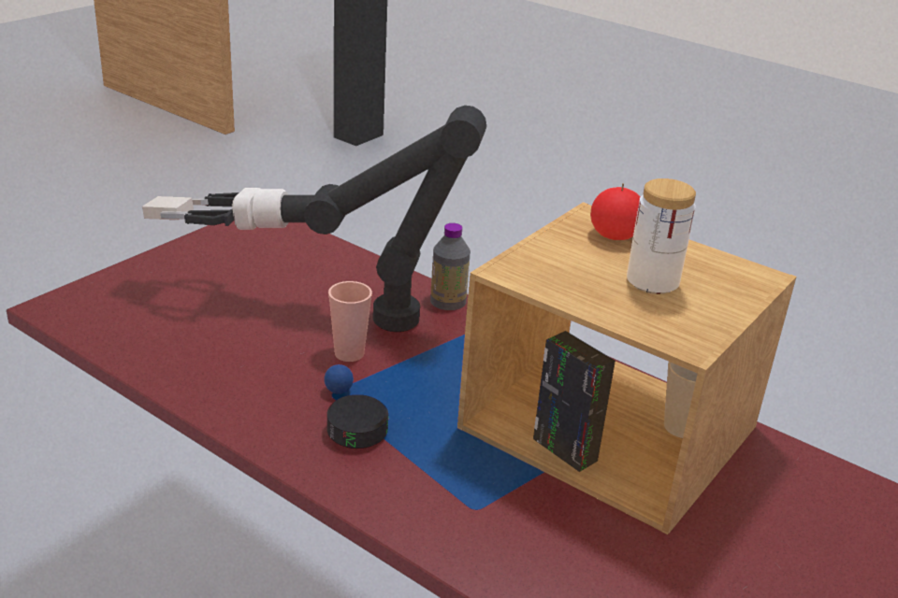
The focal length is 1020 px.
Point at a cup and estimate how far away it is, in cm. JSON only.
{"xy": [350, 319], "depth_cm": 152.0}
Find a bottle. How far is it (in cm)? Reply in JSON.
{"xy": [450, 270], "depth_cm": 167.7}
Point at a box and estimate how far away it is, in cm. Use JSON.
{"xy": [572, 400], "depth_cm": 132.7}
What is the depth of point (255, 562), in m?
2.238
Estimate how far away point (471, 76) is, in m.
5.177
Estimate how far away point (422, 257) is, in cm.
349.1
